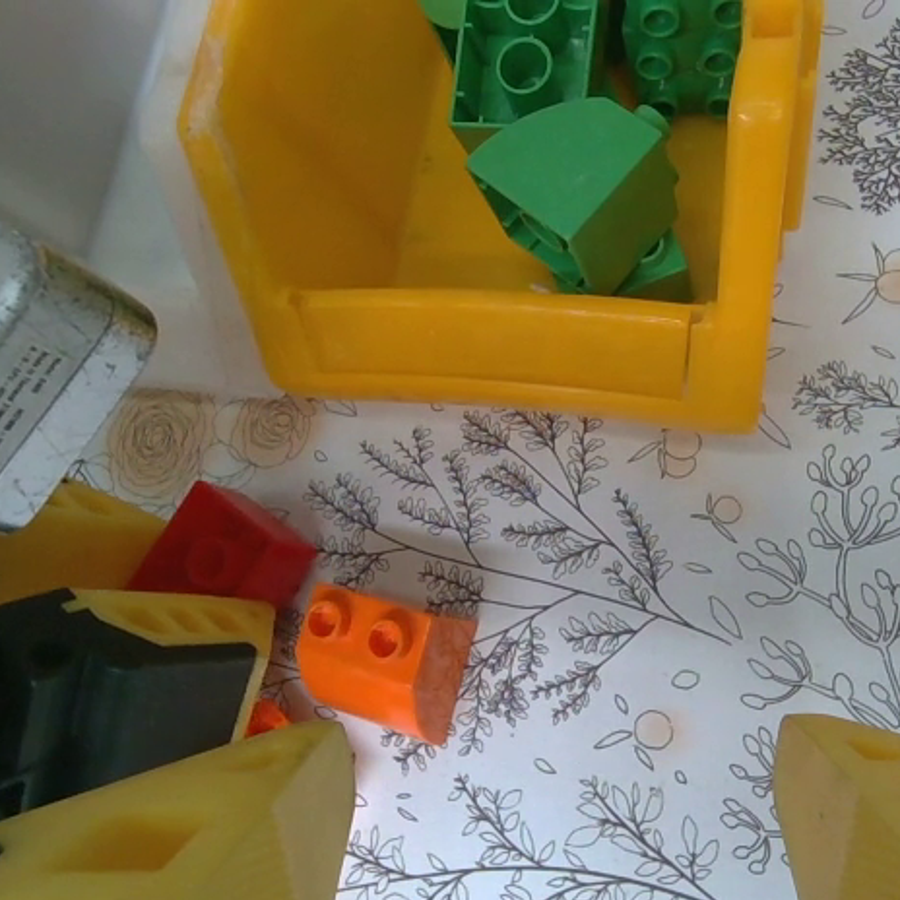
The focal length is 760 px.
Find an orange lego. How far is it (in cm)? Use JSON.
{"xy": [379, 658], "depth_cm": 16.6}
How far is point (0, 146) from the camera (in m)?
0.227
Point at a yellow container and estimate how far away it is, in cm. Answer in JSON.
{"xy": [489, 359], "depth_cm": 16.9}
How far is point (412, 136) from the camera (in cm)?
22.3
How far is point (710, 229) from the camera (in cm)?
19.9
